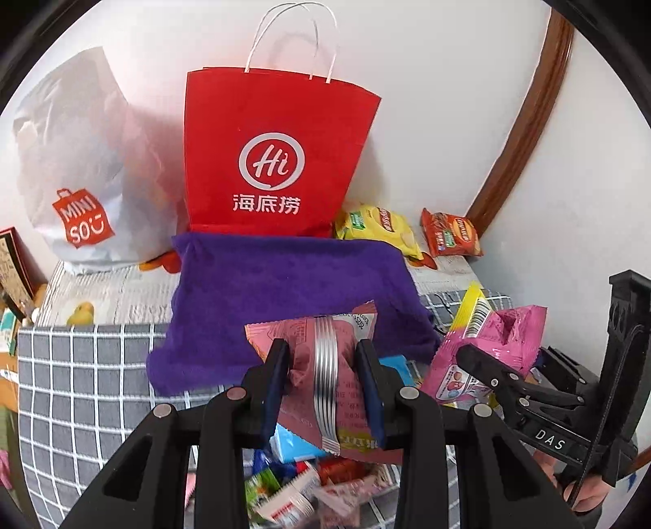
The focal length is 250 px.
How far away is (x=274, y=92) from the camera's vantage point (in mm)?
215

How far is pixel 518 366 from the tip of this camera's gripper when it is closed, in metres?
0.154

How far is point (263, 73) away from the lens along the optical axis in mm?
194

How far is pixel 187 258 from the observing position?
0.308m

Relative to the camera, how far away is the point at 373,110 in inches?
9.81

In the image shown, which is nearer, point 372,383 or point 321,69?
point 372,383

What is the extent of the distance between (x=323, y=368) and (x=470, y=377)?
12.1 cm

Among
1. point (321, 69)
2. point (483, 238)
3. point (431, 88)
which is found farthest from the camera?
point (483, 238)

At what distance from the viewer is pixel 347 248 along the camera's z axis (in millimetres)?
419

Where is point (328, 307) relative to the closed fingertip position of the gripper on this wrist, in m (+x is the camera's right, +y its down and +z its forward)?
(0.011, 0.001, 0.224)

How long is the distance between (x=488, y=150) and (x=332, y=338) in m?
0.650

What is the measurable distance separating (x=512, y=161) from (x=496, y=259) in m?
0.279

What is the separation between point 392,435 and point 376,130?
1.546ft

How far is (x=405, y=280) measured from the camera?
0.386 m

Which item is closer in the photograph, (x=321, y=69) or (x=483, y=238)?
(x=321, y=69)

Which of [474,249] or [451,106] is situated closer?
[451,106]

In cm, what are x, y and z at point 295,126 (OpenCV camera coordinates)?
(-3.0, -18.6, 25.6)

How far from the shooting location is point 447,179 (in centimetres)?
51.2

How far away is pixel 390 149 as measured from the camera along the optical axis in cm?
42.9

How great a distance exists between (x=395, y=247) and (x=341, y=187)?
0.156m

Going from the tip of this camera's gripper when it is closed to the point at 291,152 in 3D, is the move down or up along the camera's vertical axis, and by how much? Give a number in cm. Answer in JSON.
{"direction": "up", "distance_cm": 19.9}

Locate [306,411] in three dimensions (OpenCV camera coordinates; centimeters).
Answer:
(-0.6, 5.3, 9.4)

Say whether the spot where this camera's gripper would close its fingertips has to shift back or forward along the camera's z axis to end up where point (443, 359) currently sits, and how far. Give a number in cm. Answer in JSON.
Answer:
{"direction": "forward", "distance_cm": 3.7}

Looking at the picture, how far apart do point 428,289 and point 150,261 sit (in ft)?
1.599

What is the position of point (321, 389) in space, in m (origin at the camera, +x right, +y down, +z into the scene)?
(0.000, 0.042, 0.092)

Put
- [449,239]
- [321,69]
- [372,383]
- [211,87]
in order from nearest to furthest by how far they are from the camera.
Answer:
[372,383], [211,87], [321,69], [449,239]

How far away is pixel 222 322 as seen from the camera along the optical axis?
0.289m
